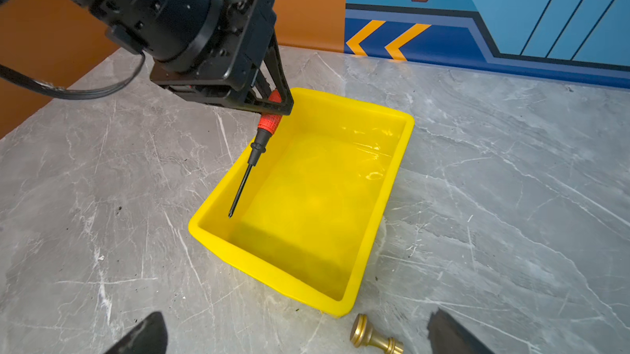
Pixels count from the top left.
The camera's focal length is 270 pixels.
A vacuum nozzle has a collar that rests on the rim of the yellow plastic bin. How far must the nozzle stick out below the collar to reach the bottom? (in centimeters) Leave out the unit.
7.3
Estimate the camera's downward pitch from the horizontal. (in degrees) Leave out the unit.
53
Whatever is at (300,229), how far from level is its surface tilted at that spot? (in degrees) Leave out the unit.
0
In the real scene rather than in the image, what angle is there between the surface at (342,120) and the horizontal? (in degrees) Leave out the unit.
90
